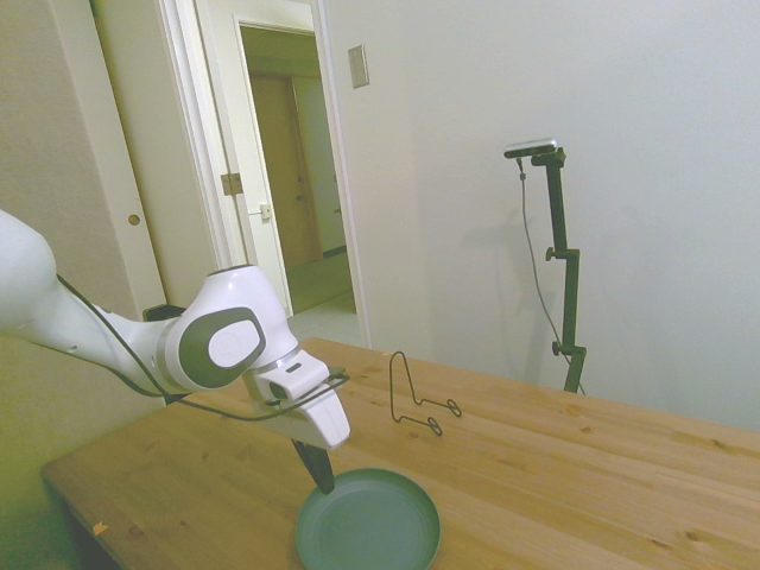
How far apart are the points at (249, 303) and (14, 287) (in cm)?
24.4
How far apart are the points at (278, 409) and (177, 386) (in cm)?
16.0
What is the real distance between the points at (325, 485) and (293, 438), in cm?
8.1
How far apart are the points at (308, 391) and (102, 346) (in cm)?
24.5
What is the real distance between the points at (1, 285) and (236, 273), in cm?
24.4
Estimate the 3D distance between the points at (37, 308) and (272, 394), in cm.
27.6
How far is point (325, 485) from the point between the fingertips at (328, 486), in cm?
1.5
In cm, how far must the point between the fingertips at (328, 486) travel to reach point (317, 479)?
2.5
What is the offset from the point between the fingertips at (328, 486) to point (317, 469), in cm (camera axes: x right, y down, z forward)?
-1.2, -3.5, -2.6
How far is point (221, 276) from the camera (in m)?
0.587
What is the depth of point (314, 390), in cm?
59.8
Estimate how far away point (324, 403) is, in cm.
58.8
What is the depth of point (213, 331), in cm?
52.6
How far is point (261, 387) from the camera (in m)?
0.608
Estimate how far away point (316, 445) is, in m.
0.658
